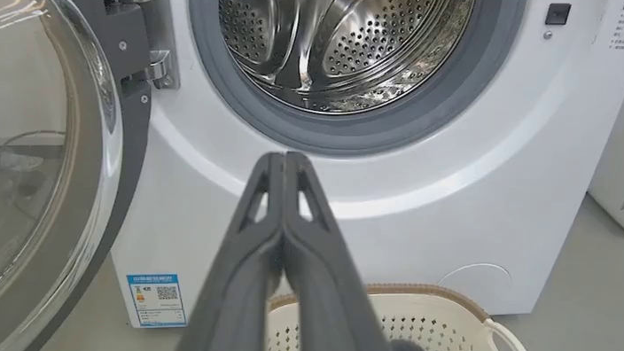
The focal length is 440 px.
> What distance is the point at (469, 301) from the camera at, in centimetres?
It's about 54.5cm away.
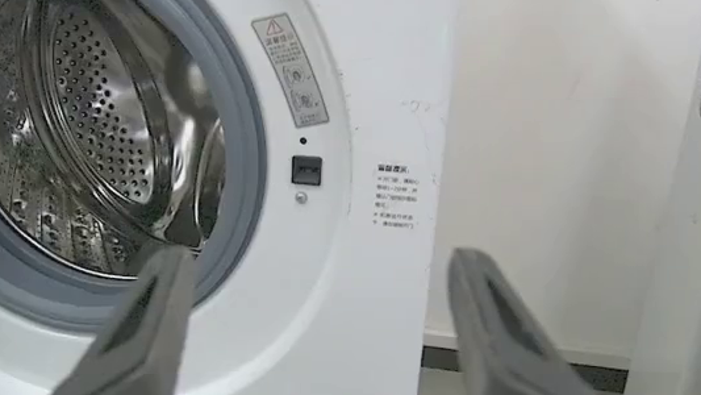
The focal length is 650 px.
> What distance is the point at (535, 211) from the camera at, in centimetres?
It's about 97.3cm away.
